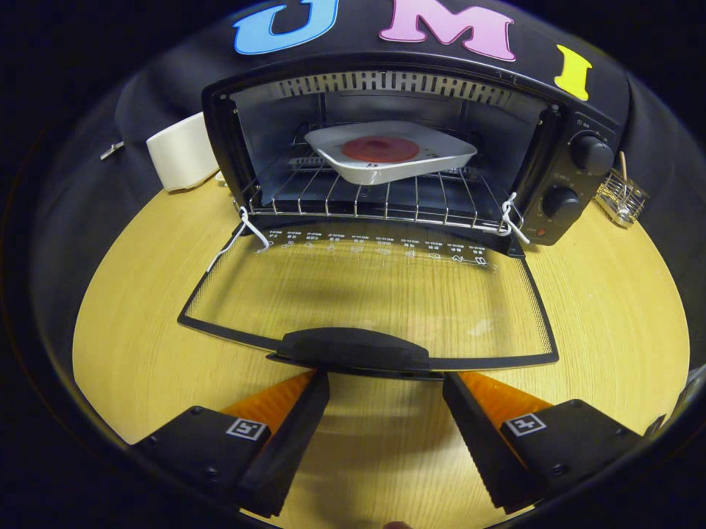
Give me the depth of pixel (540, 312). I need it in metres.
Answer:
Around 0.161 m.
Quick one: depth of pixel (257, 119)? I need it in metres.
Answer:
Depth: 0.165 m.
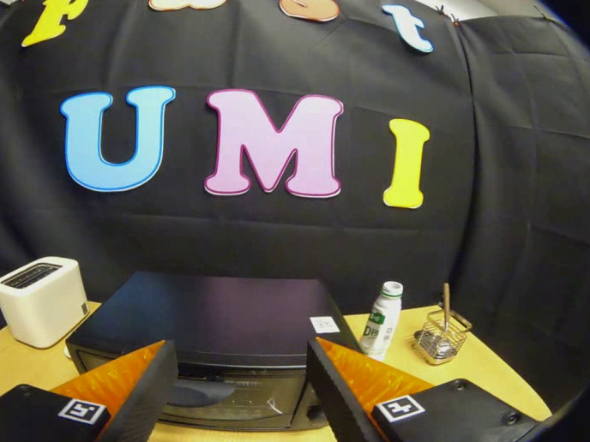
Give me the depth of the black toaster oven located at (213, 319). I need it in metres.
Answer:
Around 0.306 m.
Quick one: depth of the green label located at (380, 319)? I need it in metres.
Answer:
Depth: 0.458 m.
